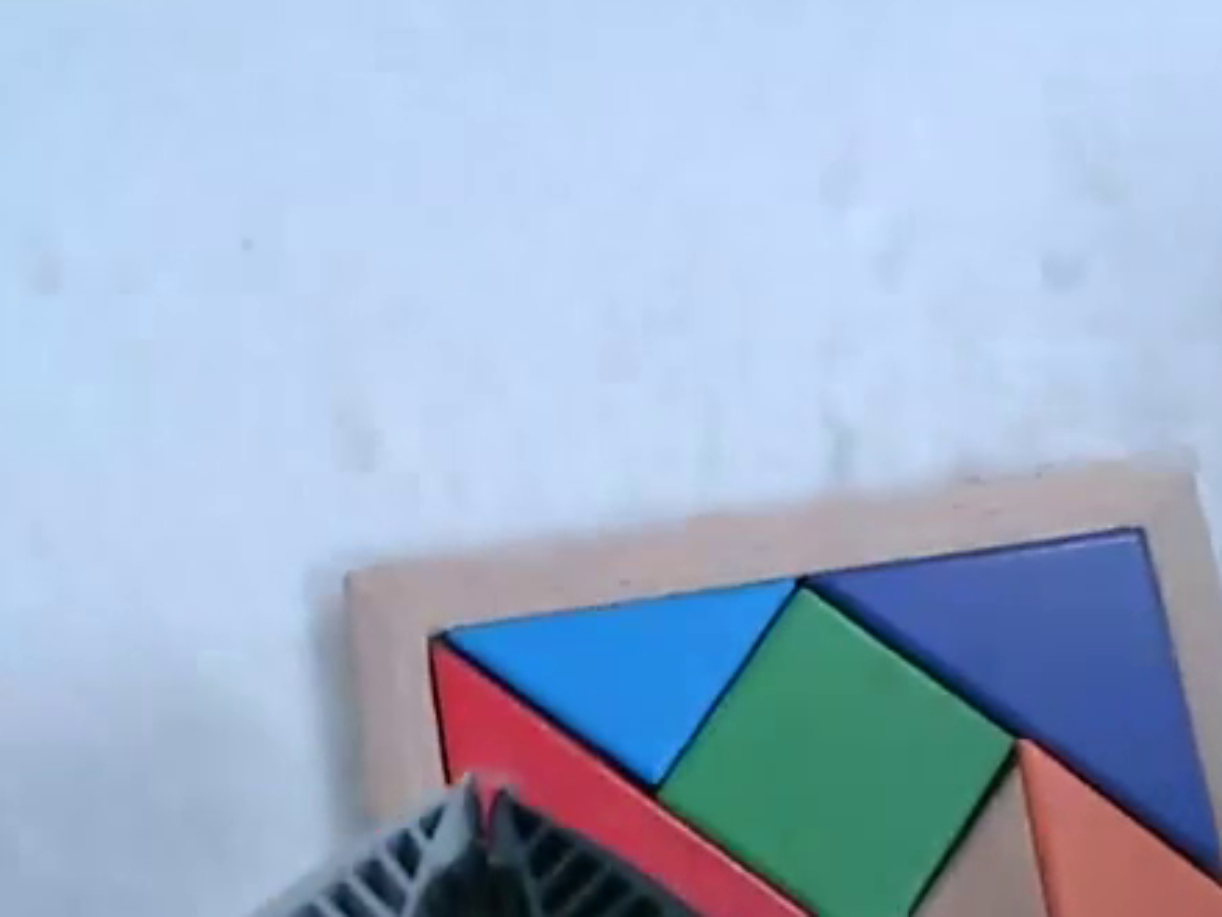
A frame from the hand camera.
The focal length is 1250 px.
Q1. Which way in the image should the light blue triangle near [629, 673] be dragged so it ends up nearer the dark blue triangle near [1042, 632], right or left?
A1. right

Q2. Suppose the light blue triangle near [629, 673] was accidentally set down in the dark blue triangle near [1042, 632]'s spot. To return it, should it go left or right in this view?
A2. left

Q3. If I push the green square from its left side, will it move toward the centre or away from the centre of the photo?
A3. away from the centre

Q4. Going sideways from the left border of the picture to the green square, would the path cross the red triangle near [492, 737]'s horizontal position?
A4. yes

